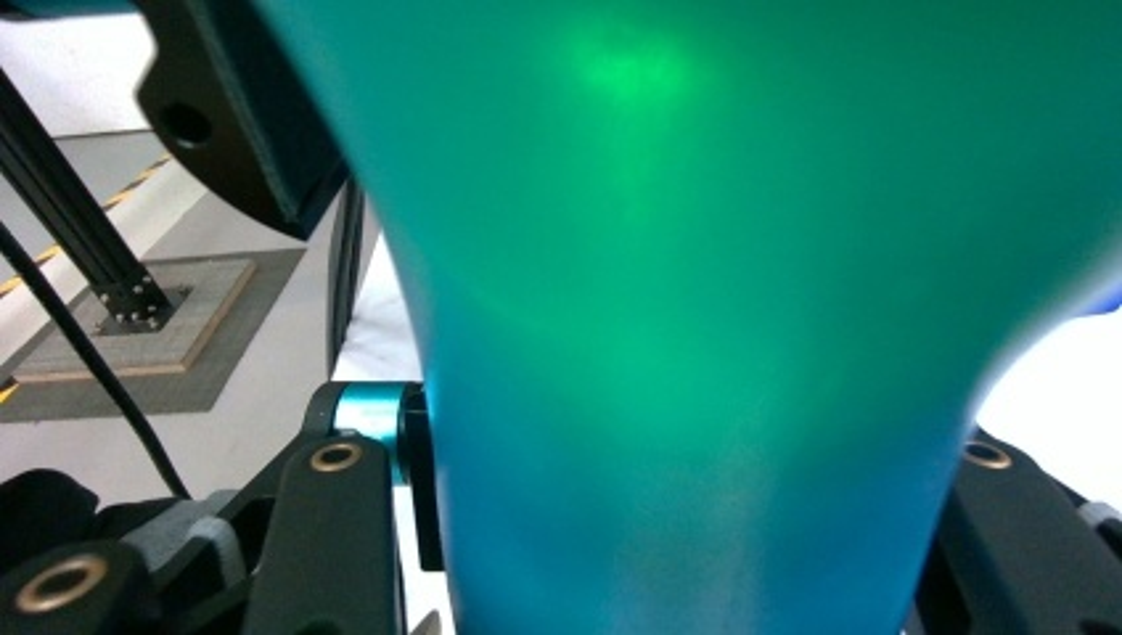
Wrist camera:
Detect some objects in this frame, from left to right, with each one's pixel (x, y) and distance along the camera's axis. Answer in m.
1. black metal post: [30, 160]; 1.200 m
2. dark gray mat: [197, 390]; 1.317 m

